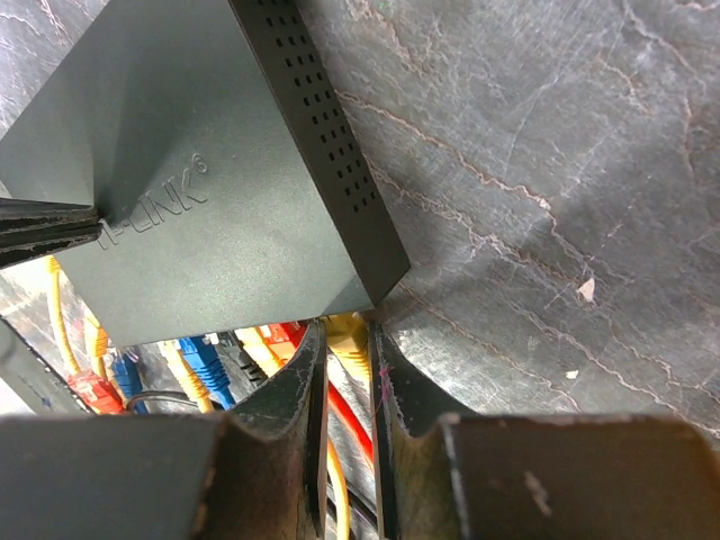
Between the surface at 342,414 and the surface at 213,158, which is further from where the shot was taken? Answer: The surface at 342,414.
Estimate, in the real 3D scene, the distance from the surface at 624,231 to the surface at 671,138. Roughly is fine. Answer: Roughly 2cm.
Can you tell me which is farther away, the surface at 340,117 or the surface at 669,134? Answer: The surface at 340,117.
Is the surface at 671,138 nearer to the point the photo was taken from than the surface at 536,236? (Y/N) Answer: Y.
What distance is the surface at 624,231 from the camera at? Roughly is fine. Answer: Roughly 10cm.
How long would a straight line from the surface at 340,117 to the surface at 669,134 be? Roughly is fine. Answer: Roughly 8cm.
